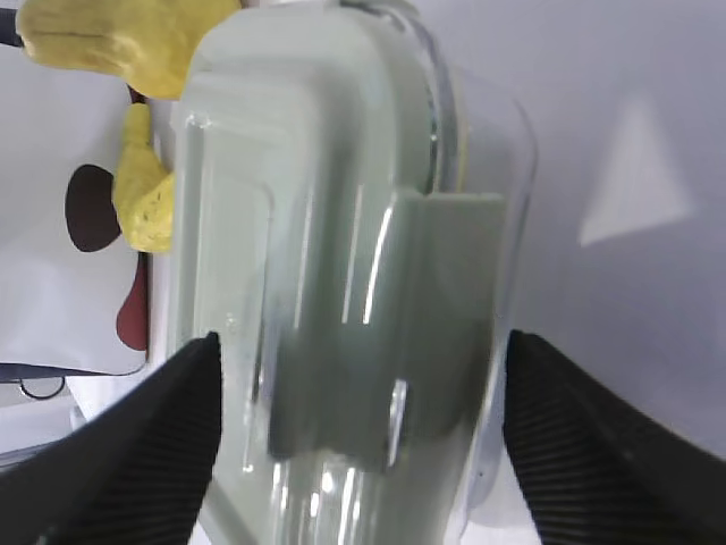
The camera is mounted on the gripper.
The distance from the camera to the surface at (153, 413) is 8.5 cm.
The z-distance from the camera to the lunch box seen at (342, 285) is 10.2 cm.
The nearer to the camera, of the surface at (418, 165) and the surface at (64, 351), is the surface at (418, 165).
